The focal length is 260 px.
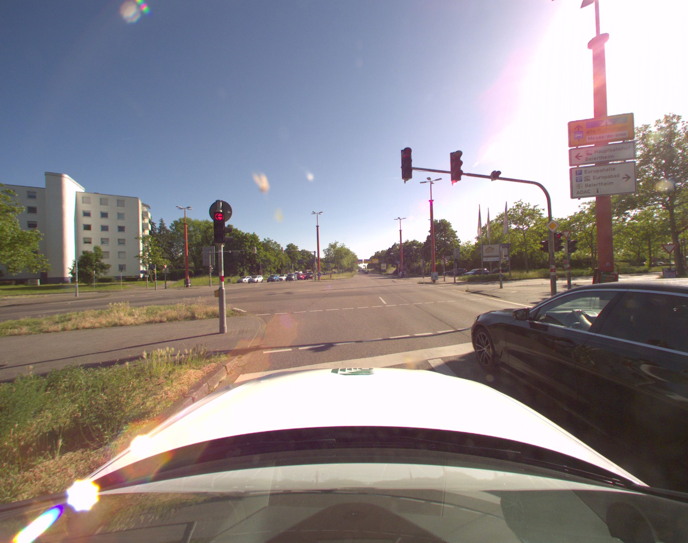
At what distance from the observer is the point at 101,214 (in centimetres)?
5665

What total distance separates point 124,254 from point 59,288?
15730 mm

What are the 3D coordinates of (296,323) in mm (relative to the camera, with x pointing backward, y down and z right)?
(-7982, 1636, -1638)

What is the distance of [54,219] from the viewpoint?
1869 inches

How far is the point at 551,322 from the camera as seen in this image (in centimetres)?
272

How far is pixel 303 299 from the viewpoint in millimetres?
14872

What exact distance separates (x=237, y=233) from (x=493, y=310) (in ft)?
224

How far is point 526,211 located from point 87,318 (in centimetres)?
4271

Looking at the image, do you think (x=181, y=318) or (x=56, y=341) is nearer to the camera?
(x=56, y=341)

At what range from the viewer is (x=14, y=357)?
5.29m

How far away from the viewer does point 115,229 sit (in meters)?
55.1

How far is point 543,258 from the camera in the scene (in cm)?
7077

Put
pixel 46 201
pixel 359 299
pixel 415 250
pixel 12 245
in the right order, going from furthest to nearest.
pixel 415 250 > pixel 46 201 > pixel 12 245 > pixel 359 299

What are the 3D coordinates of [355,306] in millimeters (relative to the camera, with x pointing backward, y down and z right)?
(-11366, 1607, 291)

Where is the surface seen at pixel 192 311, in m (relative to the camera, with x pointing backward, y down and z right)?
(-9.88, 1.56, -6.00)

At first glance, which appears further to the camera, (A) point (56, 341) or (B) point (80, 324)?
(B) point (80, 324)

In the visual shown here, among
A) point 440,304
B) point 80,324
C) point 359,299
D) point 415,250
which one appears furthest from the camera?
point 415,250

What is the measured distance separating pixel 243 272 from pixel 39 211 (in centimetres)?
3854

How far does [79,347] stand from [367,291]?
50.5 feet

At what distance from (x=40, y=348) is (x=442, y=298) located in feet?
48.2

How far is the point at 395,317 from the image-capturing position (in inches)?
338

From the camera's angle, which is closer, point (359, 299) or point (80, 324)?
point (80, 324)

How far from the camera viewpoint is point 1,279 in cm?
4683
